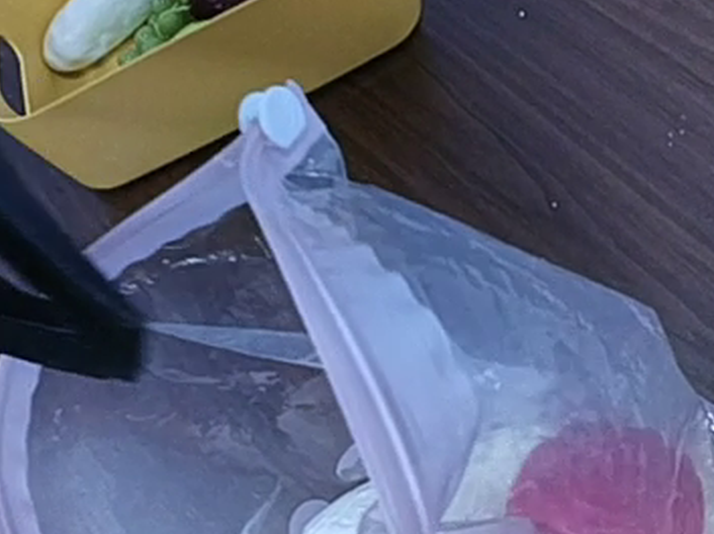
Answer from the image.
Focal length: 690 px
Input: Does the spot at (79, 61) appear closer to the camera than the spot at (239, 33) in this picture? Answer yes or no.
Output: No.
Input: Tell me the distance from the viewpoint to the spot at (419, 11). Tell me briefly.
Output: Looks like 475 millimeters.
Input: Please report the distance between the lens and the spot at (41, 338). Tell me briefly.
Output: About 120 millimeters.
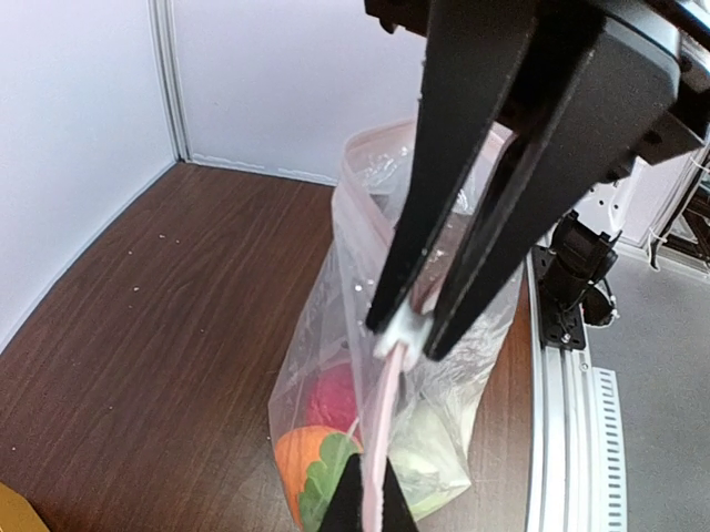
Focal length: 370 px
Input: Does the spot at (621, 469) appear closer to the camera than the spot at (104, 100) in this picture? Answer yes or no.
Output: Yes.
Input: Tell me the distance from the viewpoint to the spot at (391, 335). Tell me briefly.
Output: Looks like 81 millimeters.
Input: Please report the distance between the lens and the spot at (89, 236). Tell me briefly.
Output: About 527 millimeters.
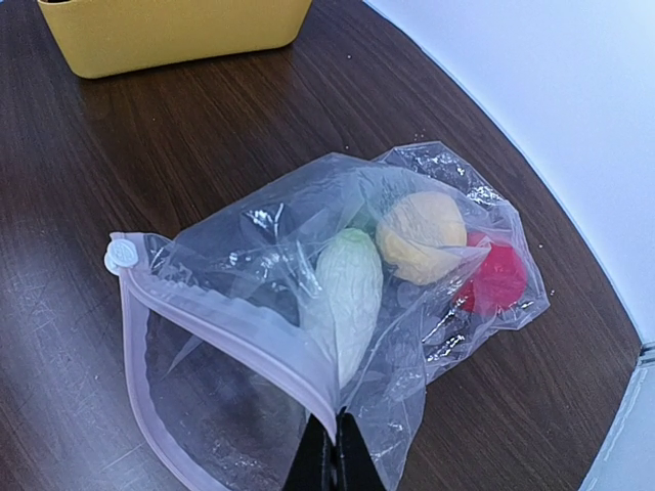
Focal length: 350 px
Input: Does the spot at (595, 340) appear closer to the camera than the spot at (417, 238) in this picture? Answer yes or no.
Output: No.
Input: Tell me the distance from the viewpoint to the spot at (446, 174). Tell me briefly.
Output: Looks like 370 millimeters.
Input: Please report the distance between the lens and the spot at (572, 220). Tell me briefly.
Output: About 419 millimeters.
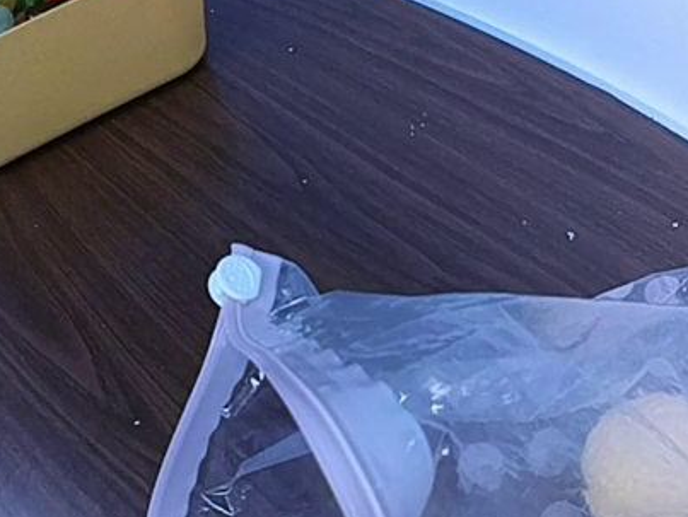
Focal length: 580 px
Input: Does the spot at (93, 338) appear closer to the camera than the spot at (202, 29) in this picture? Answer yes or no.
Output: Yes.
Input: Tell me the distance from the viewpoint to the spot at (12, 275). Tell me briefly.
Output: Looks like 357 millimeters.
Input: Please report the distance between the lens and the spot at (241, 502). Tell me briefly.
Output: About 275 millimeters.
